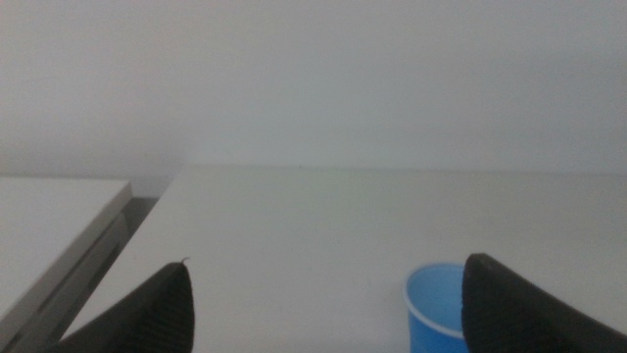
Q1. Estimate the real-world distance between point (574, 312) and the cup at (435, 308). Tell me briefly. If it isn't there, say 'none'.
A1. The vector from point (574, 312) to the cup at (435, 308) has a length of 9.5in.

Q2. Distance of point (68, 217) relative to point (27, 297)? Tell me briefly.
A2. The estimated distance from point (68, 217) to point (27, 297) is 5.5in.

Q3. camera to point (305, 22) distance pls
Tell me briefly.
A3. The estimated depth of point (305, 22) from the camera is 22.3in.

